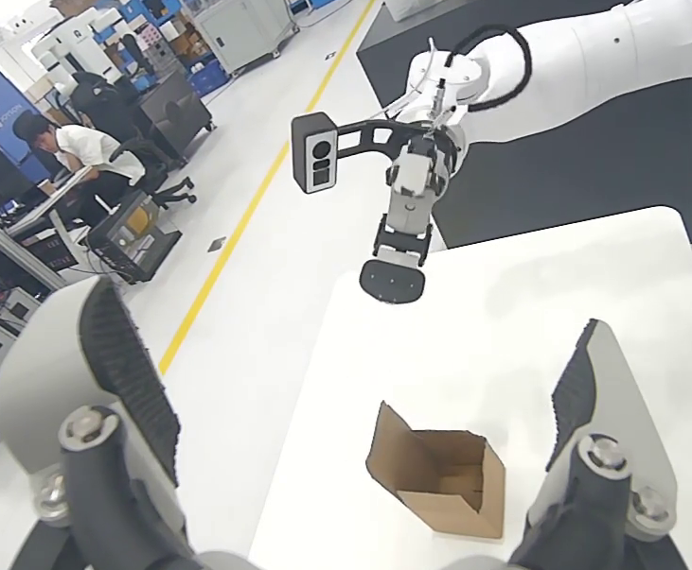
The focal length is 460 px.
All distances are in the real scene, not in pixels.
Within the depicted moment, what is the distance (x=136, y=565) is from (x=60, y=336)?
0.045 m

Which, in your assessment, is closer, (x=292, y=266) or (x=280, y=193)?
(x=292, y=266)

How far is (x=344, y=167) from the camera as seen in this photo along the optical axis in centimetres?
287.2

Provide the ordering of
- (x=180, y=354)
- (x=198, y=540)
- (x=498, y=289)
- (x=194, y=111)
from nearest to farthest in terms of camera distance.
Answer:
(x=498, y=289) < (x=198, y=540) < (x=180, y=354) < (x=194, y=111)

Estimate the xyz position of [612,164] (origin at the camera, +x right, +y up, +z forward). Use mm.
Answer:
(739, 334, 1244)

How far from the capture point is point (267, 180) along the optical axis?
3.326 metres

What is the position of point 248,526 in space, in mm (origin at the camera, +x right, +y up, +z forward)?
(-319, -789, 1439)

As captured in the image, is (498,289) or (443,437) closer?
(443,437)

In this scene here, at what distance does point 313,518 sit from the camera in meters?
0.607

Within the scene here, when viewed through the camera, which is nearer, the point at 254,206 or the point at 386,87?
the point at 386,87

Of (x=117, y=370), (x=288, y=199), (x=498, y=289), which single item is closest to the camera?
(x=117, y=370)

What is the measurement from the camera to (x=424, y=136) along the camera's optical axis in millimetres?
419

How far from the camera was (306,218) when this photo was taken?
2659 millimetres

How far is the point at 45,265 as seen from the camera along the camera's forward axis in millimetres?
3034

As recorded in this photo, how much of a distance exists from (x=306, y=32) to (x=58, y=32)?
328.1 centimetres

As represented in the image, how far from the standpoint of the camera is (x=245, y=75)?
20.311ft

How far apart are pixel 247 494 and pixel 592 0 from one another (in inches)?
66.79

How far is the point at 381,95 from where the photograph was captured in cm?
125.3

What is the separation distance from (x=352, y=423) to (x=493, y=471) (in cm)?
24.4

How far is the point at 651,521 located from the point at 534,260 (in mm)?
698

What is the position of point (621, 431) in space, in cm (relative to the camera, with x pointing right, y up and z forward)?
(5.4, -2.9, 8.7)

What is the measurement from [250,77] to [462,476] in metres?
6.408

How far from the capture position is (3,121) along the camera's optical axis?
4.991 m
